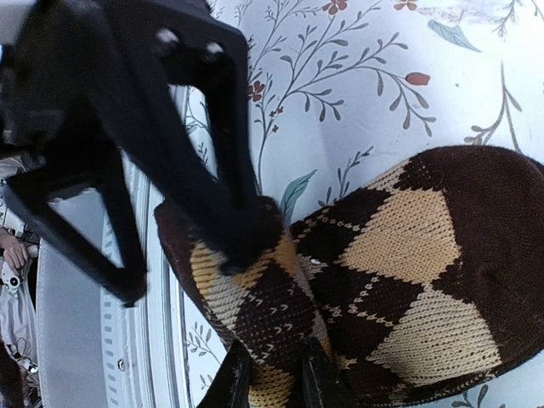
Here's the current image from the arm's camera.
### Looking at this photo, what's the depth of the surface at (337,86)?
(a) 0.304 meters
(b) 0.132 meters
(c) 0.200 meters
b

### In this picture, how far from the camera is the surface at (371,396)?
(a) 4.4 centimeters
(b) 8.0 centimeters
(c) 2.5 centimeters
b

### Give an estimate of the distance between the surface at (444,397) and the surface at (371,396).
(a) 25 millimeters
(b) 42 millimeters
a

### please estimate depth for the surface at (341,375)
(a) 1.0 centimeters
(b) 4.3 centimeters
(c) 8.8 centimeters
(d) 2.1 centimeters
c

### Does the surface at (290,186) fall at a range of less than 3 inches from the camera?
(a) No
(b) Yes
a

